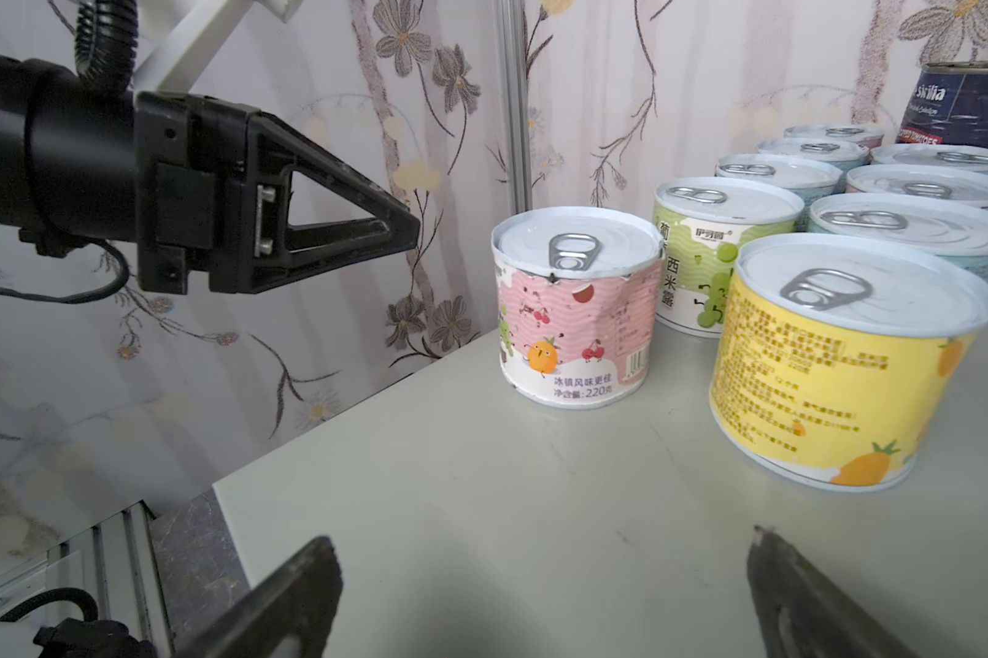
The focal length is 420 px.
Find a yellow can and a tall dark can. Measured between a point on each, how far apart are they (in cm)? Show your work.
Yellow can: at (852, 319), depth ~ 12.5 cm
Tall dark can: at (975, 102), depth ~ 28.1 cm
Offset in the image plane ~ 24.4 cm
Depth offset = 28.1 - 12.5 = 15.6 cm
Distance = sqrt(offset in the image plane**2 + depth offset**2) = sqrt(24.4**2 + 15.6**2) = 29.0 cm
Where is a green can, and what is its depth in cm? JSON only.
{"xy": [713, 214], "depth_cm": 19.9}
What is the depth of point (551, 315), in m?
0.163
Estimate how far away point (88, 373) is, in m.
0.498
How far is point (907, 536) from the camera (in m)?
0.132
